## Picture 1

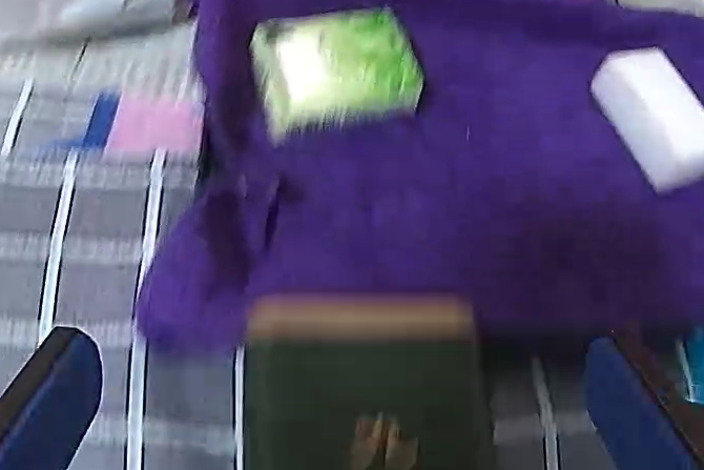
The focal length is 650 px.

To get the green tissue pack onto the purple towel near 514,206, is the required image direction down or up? Down
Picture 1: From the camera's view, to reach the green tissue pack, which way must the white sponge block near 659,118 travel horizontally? Left
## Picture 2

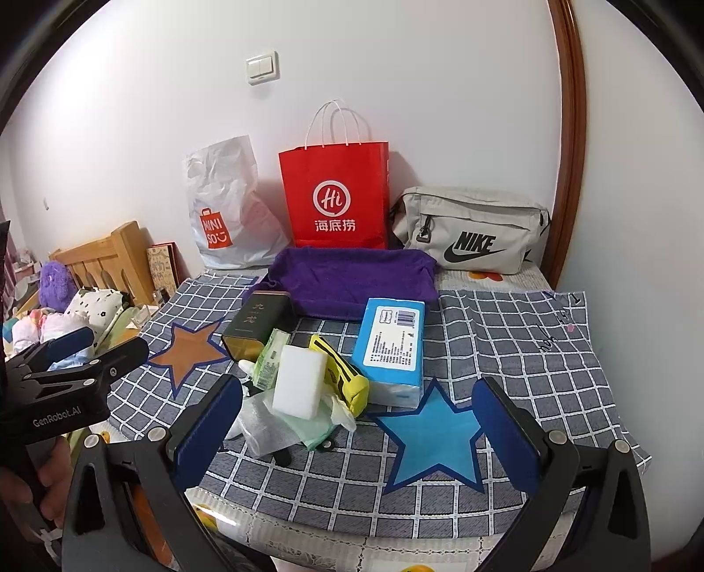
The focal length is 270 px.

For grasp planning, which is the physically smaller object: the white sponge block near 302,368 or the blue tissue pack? The white sponge block
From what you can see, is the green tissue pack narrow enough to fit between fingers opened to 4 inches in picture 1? Yes
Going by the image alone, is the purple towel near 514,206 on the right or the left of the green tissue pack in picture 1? Right
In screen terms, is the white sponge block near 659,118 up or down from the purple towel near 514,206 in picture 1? Up
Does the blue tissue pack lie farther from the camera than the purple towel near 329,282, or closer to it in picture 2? Closer
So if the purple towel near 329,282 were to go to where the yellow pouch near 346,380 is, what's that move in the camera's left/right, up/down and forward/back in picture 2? Right by 1.9 inches; down by 4.9 inches; back by 11.0 inches
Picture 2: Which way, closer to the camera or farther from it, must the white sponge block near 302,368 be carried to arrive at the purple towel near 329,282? Farther
